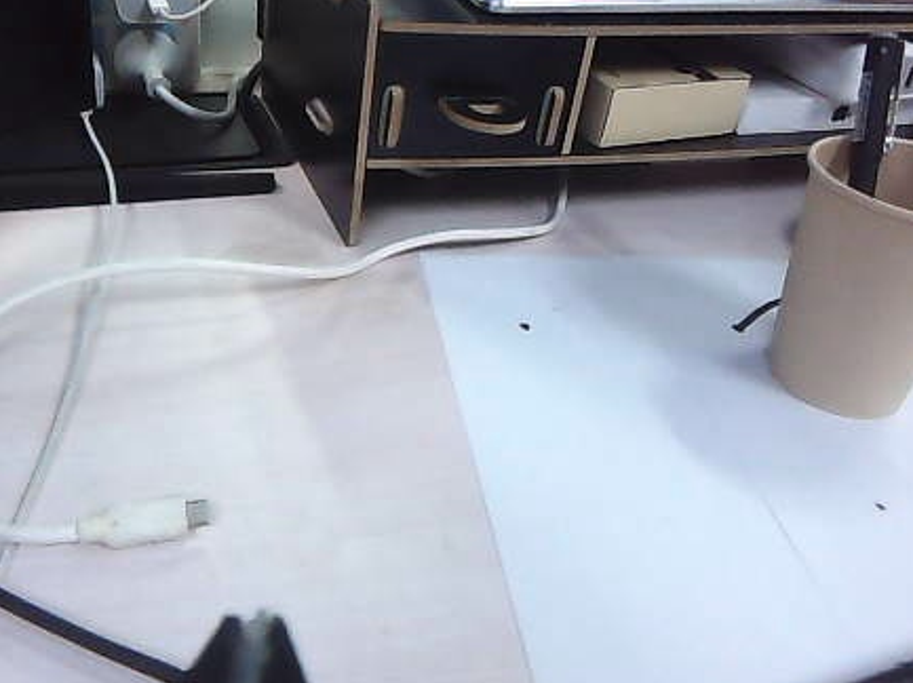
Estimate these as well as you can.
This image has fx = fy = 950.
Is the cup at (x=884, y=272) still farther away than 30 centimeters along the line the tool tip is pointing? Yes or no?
no
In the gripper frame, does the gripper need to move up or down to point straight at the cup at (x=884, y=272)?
down
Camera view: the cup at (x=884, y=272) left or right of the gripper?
right
